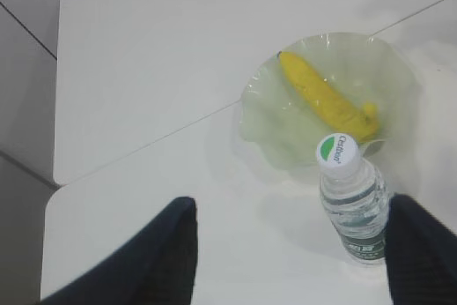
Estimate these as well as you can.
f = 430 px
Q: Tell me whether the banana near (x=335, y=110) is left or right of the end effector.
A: right
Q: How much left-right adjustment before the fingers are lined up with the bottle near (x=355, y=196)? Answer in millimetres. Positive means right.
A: 54
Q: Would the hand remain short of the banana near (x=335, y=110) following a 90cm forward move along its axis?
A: No.
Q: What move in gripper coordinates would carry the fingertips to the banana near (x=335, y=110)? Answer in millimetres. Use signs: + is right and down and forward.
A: [59, 111, 387]
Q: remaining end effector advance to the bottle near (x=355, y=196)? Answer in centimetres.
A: 19.5
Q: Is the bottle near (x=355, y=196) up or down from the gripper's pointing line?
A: down
